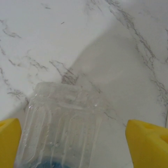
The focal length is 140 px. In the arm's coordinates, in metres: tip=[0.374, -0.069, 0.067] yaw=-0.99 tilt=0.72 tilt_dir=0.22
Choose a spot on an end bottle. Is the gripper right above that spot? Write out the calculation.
End bottle: pixel (62, 122)
Where the gripper would land: (58, 118)
Error right in the picture ≈ 0.004 m
Error up in the picture ≈ -0.005 m
Picture right, in the arm's axes = (cos(yaw), sin(yaw)) = (cos(-0.99), sin(-0.99)) = (0.549, -0.836)
Picture up, in the arm's axes = (-sin(yaw), cos(yaw)) = (0.836, 0.549)
Move = error right × picture right + error up × picture up = 0.004 × (0.549, -0.836) + (-0.005) × (0.836, 0.549) = (-0.002, -0.006) m
Goal = tip + move = (0.374, -0.069) + (-0.002, -0.006) = (0.372, -0.075) m
Distance to move = √((-0.002)² + (-0.006)²) = 0.006 m
Lined up (within 0.02 m)? 0.006 < 0.02, so yes
